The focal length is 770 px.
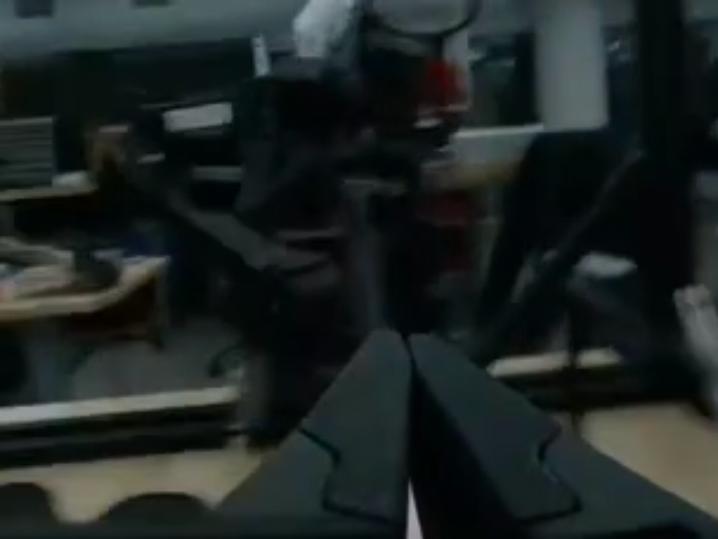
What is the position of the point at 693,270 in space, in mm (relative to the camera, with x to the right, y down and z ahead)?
(306, 1, 706)

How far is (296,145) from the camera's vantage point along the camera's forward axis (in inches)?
21.71

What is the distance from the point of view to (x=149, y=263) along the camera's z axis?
2253 mm

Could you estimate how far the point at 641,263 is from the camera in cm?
71.5

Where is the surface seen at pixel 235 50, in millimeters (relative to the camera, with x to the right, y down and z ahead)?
(-708, -1245, 4298)

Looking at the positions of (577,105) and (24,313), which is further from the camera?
(577,105)

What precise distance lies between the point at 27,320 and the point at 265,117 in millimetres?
1550

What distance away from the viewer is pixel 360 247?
0.591m

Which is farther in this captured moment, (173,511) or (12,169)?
(12,169)

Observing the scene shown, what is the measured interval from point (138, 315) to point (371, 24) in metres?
3.291

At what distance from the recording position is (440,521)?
0.090 metres

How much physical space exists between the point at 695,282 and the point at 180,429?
1.651 ft

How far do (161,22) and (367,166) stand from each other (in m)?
4.104

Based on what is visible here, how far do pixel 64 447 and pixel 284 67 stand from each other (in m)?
0.424

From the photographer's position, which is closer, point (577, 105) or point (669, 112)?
point (669, 112)

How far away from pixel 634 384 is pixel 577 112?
4.085 m

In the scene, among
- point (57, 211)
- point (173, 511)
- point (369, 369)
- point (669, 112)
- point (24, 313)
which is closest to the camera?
point (369, 369)

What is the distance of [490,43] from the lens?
14.937ft

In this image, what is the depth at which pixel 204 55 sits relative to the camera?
14.055 feet

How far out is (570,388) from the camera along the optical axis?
0.743m

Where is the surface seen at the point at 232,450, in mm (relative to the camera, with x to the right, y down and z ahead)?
(-117, 167, 711)

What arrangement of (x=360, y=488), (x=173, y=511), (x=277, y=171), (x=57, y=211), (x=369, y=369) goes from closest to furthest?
1. (x=360, y=488)
2. (x=369, y=369)
3. (x=173, y=511)
4. (x=277, y=171)
5. (x=57, y=211)

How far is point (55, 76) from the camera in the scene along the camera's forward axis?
4184 mm
